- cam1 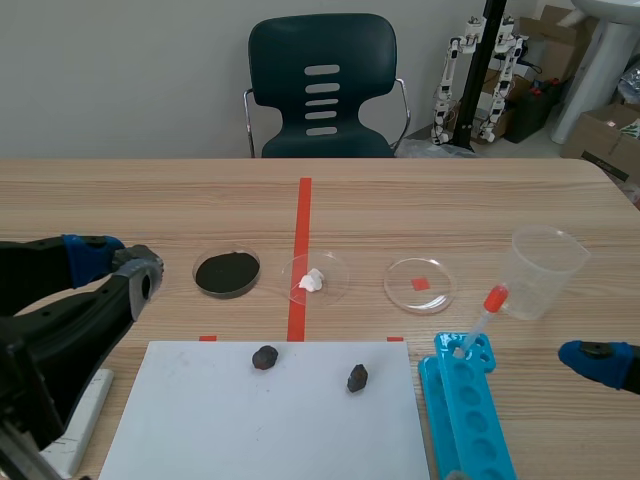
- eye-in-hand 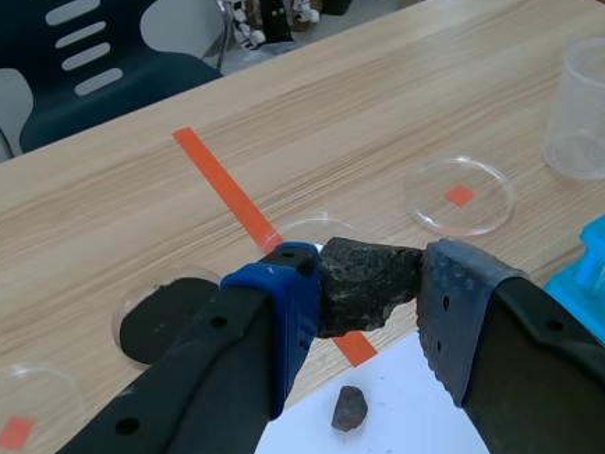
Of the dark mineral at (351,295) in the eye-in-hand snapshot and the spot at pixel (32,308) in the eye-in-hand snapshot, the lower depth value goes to the dark mineral at (351,295) in the eye-in-hand snapshot.
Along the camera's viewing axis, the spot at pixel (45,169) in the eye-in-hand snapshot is 54.3 cm out.
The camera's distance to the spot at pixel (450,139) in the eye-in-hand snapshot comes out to 52.1 cm.
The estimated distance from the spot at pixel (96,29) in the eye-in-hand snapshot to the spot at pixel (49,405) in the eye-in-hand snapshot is 98.7 cm.
